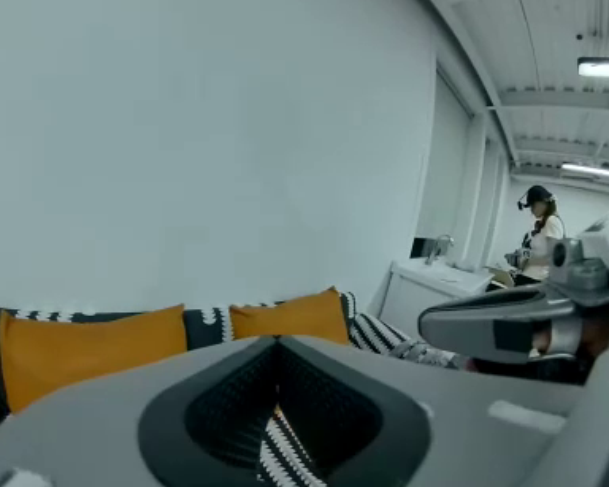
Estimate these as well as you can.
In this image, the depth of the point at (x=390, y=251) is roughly 126.6 cm.
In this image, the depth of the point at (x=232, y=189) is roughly 65.4 cm.
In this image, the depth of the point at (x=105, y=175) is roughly 44.5 cm.
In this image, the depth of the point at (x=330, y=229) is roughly 92.8 cm.
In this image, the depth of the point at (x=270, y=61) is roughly 61.3 cm.
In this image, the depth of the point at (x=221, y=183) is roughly 62.8 cm.
